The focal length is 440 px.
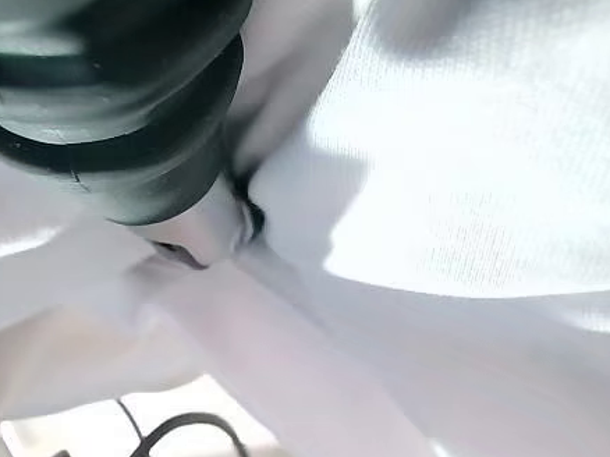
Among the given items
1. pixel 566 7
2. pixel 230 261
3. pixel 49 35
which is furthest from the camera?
pixel 230 261

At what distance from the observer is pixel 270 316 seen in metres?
0.128

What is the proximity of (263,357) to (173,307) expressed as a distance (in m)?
0.030

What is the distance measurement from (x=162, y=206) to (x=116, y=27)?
0.033 m

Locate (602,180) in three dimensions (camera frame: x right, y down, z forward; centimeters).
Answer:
(5.2, -0.9, 8.1)

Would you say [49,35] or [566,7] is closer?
[49,35]

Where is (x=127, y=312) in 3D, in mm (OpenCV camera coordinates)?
(-50, 24, 122)

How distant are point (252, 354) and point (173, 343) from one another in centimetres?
2.5

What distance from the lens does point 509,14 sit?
68 millimetres

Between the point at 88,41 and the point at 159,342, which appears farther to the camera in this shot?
the point at 159,342

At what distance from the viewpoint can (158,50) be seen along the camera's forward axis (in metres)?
0.050

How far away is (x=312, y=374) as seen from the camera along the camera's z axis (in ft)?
0.435

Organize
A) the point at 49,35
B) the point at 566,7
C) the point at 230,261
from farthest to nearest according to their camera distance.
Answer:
the point at 230,261, the point at 566,7, the point at 49,35

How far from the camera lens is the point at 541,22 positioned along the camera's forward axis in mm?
69

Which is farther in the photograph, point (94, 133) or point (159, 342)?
point (159, 342)

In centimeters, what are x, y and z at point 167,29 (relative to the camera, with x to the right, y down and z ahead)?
(-1.6, -2.3, 5.0)

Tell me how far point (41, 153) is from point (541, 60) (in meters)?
0.077

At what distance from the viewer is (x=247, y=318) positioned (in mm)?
127

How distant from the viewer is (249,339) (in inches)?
5.04

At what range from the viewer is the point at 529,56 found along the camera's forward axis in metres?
0.072

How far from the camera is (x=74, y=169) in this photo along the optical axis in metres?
0.059

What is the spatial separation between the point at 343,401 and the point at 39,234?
96mm
